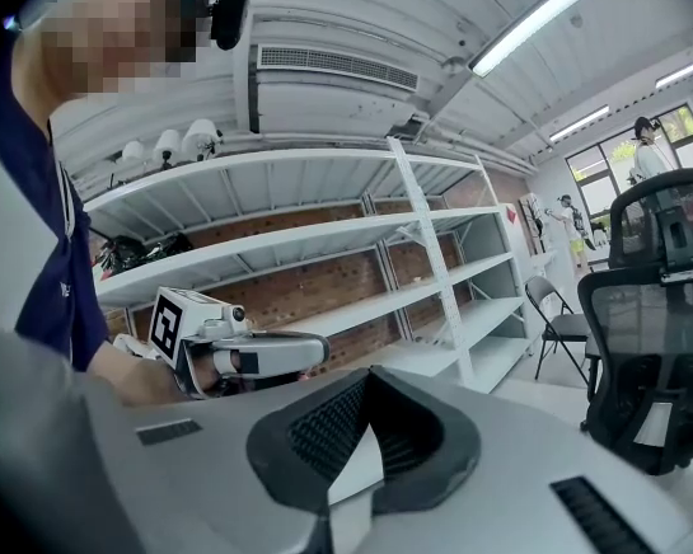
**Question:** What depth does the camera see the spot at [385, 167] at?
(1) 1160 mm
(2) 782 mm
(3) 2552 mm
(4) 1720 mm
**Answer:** (1) 1160 mm

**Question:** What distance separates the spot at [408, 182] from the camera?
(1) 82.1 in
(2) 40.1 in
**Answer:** (2) 40.1 in

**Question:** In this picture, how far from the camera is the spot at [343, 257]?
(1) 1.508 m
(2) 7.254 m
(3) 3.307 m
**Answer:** (1) 1.508 m

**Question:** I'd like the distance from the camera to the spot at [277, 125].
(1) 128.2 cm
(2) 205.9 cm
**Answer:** (1) 128.2 cm

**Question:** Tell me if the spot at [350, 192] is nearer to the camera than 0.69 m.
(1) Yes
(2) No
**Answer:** (2) No

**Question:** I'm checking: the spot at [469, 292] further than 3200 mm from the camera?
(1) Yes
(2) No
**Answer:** (2) No

